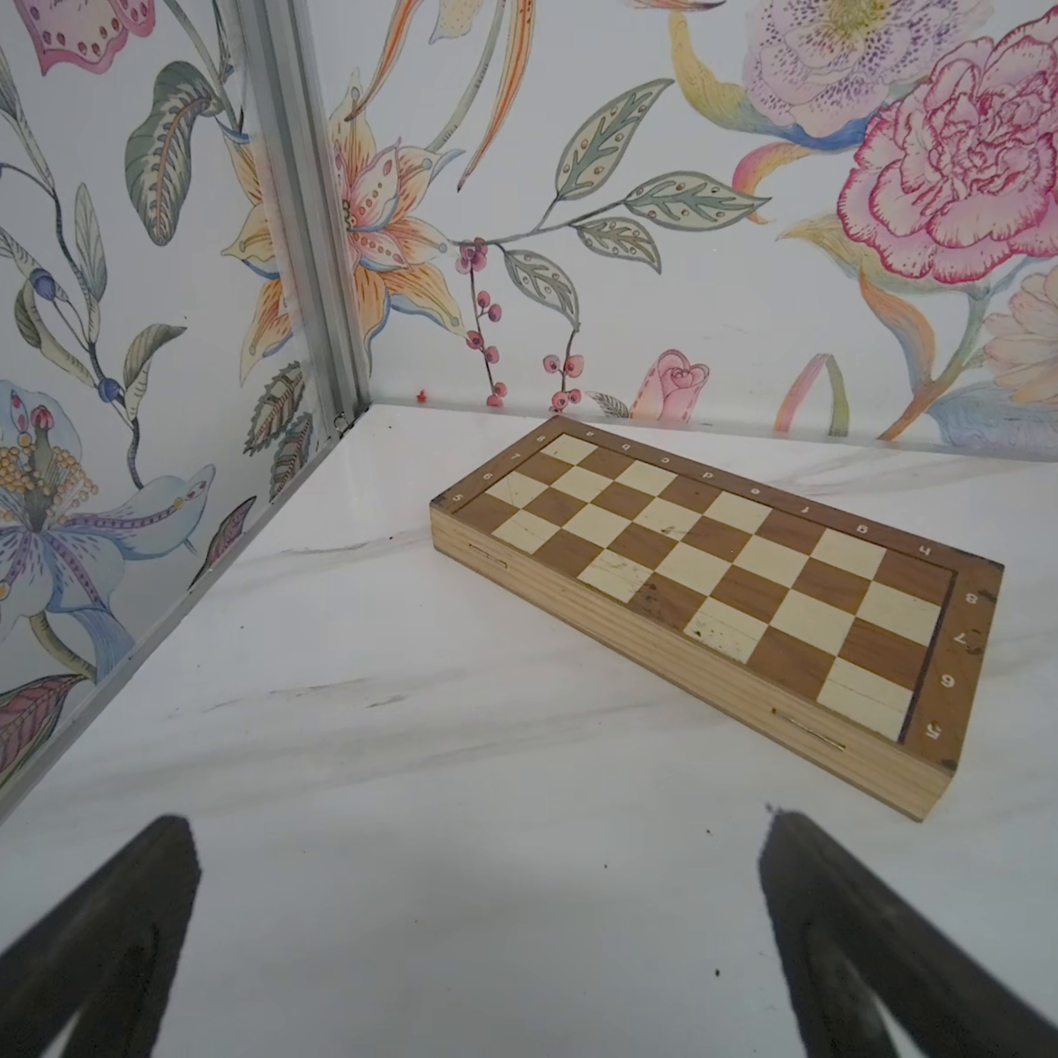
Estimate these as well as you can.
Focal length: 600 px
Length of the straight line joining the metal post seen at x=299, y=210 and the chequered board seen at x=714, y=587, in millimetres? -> Looks like 386 mm.
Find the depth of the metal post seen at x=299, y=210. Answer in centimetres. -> About 44.3 cm.
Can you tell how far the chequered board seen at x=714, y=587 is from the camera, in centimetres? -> That's 25.9 cm.
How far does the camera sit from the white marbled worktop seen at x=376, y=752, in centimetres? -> Its depth is about 24.0 cm.
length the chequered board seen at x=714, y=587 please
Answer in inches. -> Best guess, 9.3 in.
